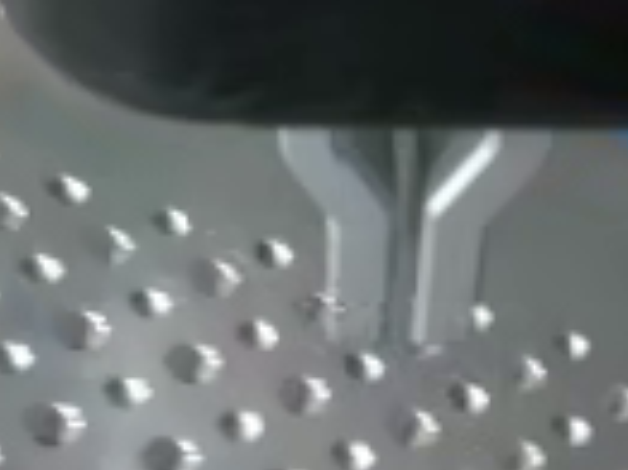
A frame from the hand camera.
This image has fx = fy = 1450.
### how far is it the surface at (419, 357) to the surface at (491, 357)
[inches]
0.6 inches

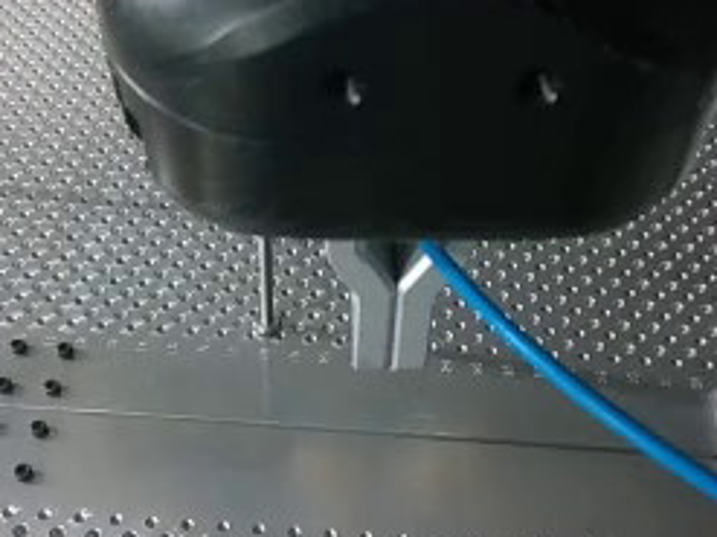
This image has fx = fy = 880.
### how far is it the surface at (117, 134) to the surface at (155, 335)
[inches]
8.7 inches

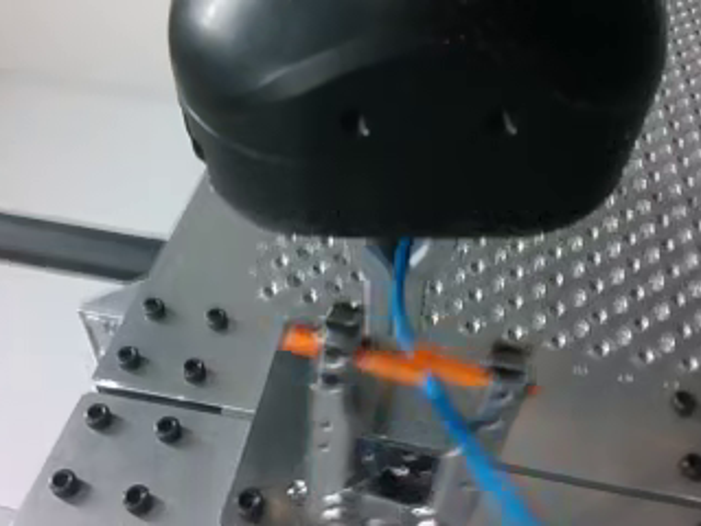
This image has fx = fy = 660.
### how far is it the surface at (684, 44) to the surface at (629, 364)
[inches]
13.2 inches

